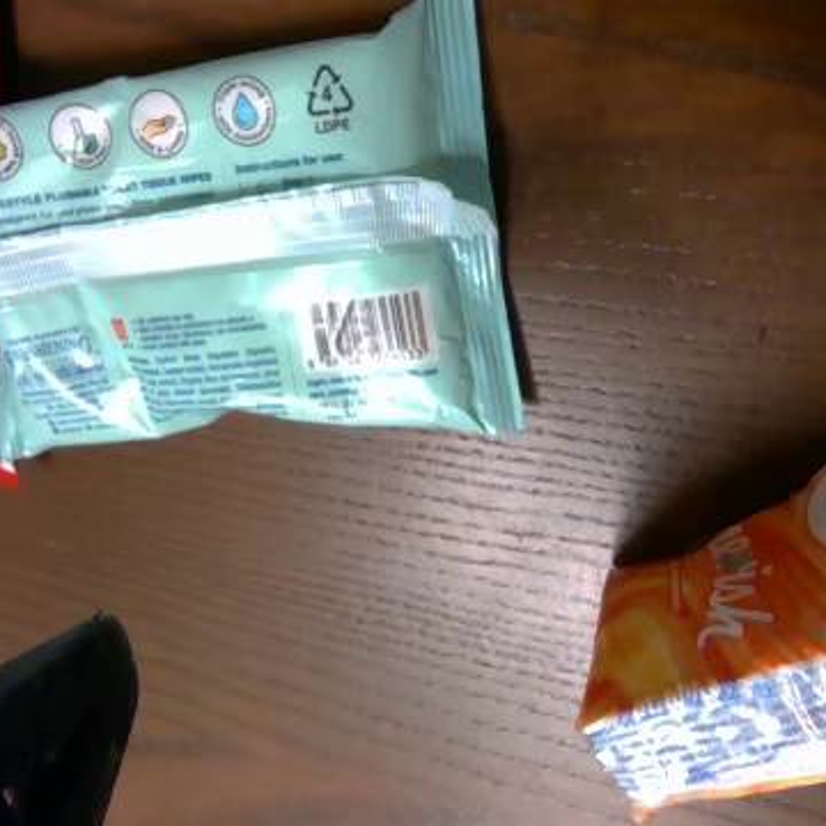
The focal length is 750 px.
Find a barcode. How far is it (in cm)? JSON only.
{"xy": [365, 331], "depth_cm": 15.3}
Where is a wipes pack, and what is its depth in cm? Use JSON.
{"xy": [299, 306], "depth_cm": 15.3}
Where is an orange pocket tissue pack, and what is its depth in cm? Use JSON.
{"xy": [728, 714], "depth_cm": 11.9}
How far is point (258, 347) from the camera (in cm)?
15.7
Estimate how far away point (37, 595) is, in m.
0.229
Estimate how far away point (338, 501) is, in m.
0.189
